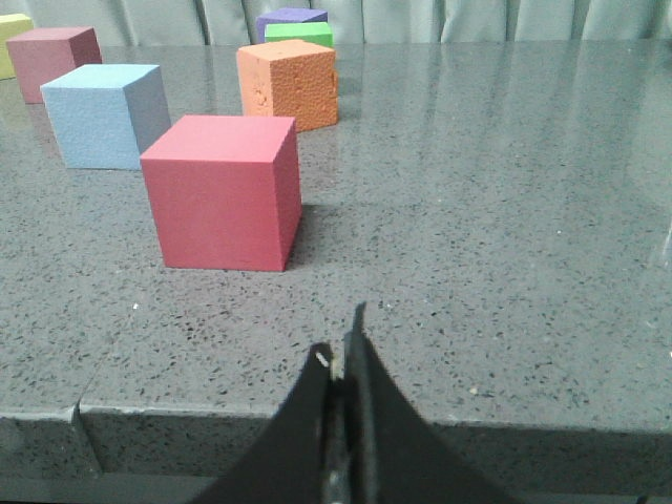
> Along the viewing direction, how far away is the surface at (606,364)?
Roughly 0.200 m
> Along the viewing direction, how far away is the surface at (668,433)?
Roughly 0.175 m
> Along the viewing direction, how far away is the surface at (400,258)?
Roughly 0.266 m
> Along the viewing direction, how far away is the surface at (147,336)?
Roughly 0.221 m
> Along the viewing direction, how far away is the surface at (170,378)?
Roughly 0.201 m
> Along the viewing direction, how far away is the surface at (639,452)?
Roughly 0.179 m
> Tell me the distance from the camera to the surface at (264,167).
Roughly 0.229 m
